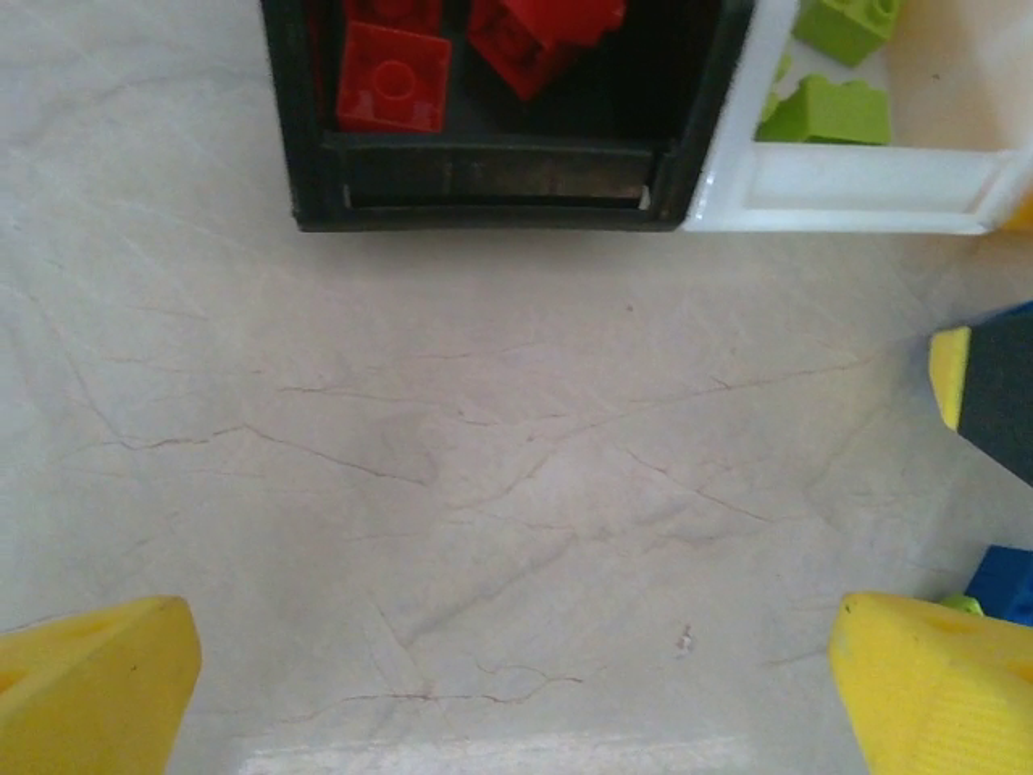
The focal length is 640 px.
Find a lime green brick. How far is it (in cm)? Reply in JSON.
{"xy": [823, 112], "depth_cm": 21.0}
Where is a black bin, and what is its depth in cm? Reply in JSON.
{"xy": [604, 152], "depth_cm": 18.3}
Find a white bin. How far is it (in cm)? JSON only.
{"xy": [956, 68], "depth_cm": 22.5}
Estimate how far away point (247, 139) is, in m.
0.209
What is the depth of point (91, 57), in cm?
20.3
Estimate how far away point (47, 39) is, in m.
0.201
